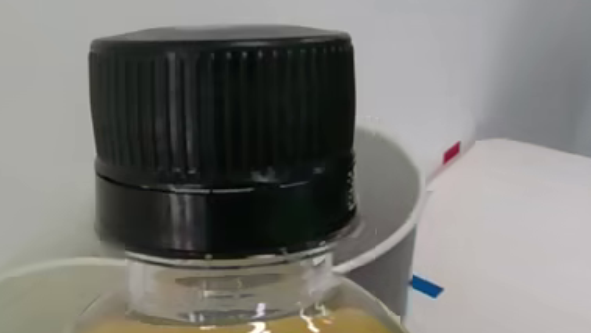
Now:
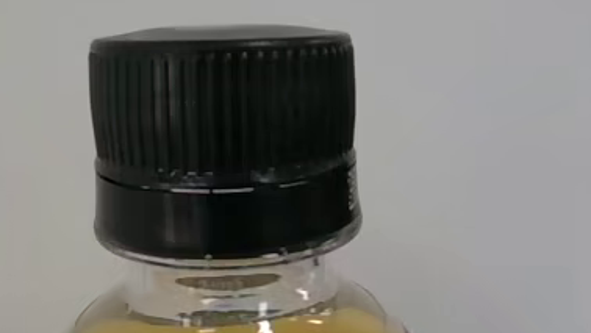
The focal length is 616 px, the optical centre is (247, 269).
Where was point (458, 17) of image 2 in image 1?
out of view
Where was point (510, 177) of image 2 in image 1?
out of view
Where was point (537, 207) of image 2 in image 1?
out of view
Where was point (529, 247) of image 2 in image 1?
out of view
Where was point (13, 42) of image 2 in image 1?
out of view
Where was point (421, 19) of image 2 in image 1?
out of view
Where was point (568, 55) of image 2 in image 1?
out of view
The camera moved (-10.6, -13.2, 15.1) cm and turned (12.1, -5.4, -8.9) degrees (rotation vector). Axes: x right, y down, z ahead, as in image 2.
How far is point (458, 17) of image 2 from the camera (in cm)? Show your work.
In image 1: out of view, so can't triangulate
Depth by eye ≈ 26.8 cm
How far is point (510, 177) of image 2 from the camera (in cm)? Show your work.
In image 1: out of view, so can't triangulate
Depth by eye ≈ 30.3 cm
